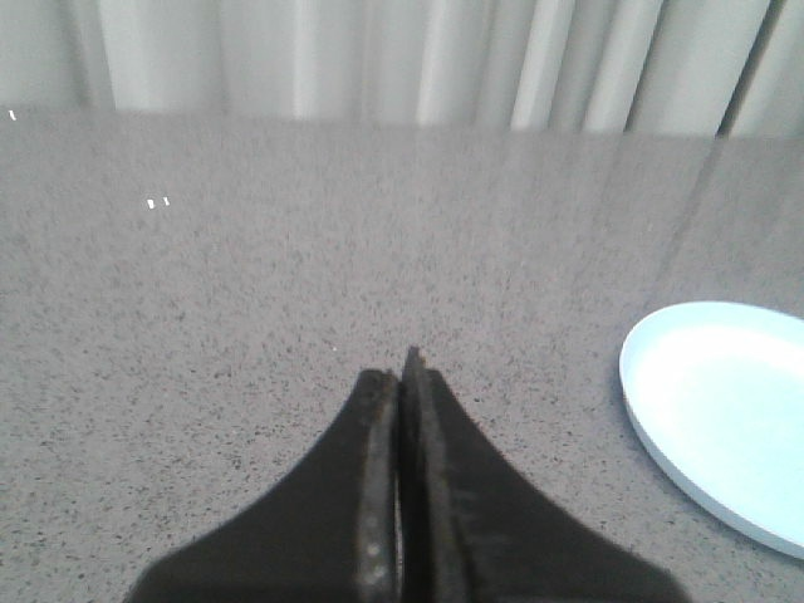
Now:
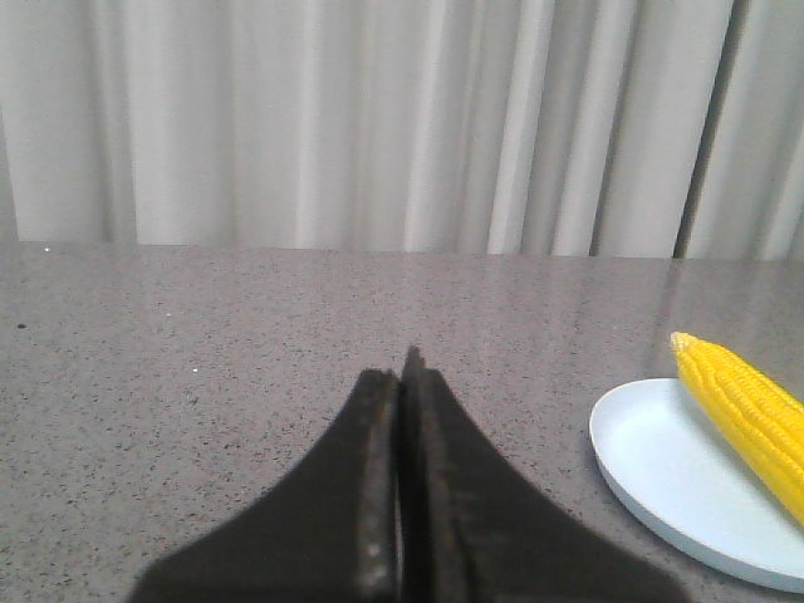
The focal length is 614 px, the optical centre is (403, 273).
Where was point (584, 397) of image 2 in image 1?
[613, 316]
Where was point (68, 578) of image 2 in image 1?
[43, 537]
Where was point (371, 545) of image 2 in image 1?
on the gripper
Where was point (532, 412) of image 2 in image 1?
[554, 335]
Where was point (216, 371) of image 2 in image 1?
[205, 278]
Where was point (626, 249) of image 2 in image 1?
[668, 122]
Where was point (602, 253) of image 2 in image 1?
[641, 126]
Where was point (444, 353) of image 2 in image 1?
[459, 258]
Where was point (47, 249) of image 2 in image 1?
[12, 115]
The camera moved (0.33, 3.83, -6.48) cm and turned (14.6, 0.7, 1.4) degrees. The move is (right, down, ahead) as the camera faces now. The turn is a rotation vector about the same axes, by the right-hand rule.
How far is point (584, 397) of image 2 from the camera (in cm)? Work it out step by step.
Same point in image 1: (613, 316)
Lens distortion: small
Corrected for the turn = (613, 316) rotated by (-14.6, -0.7, -1.4) degrees = (618, 474)
Disparity in y = 474 - 397 = 77 px
Pixels from centre = 474 - 273 = 201 px
Depth = (focal length * move down - pixels from centre * move ahead) / disparity = (614 * 3.83 - 201 * (-6.48)) / 77 = (2351.62 - (-1302.48)) / 77 = 3654.1 / 77 = 47.5 cm
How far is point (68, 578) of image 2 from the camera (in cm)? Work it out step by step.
Same point in image 1: (43, 537)
Lens distortion: small
Corrected for the turn = (43, 537) rotated by (-14.6, -0.7, -1.4) degrees = (-19, 765)
Disparity in y = 765 - 578 = 187 px
Pixels from centre = 765 - 273 = 492 px
Depth = (focal length * move down - pixels from centre * move ahead) / disparity = (614 * 3.83 - 492 * (-6.48)) / 187 = (2351.62 - (-3188.16)) / 187 = 5539.78 / 187 = 29.6 cm
